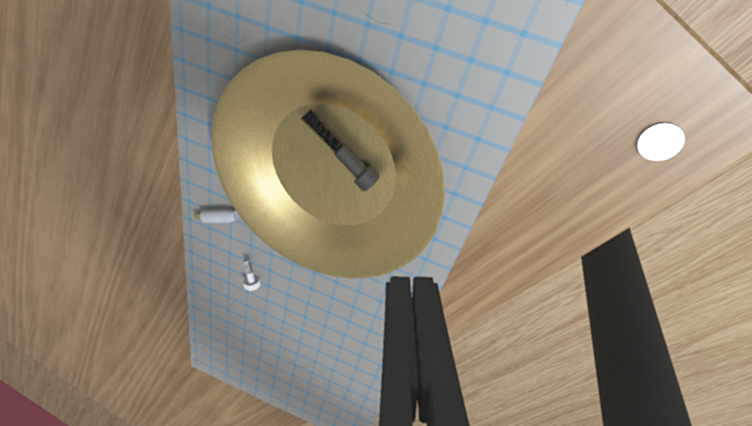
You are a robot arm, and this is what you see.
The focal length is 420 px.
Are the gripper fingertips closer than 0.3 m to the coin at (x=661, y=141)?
Yes
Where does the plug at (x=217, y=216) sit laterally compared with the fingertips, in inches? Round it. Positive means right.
-6
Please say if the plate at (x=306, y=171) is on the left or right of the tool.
left
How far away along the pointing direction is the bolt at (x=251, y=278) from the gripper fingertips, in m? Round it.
0.17
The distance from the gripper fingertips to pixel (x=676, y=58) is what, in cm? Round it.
17
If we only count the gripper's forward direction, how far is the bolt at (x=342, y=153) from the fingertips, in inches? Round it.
5
